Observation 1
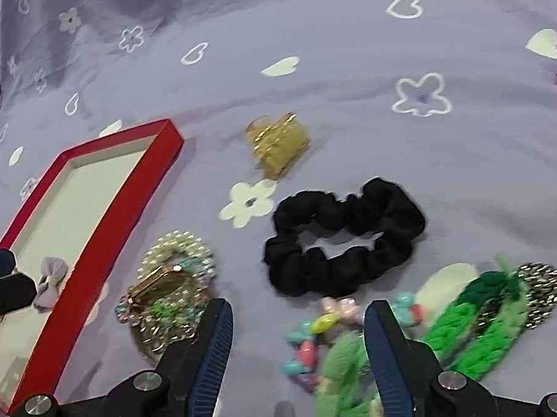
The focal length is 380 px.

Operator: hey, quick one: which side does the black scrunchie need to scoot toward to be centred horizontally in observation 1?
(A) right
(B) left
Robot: B
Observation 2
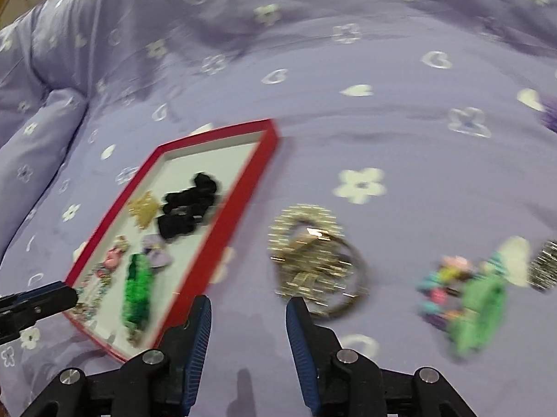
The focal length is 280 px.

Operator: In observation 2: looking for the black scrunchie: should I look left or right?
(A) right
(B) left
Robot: B
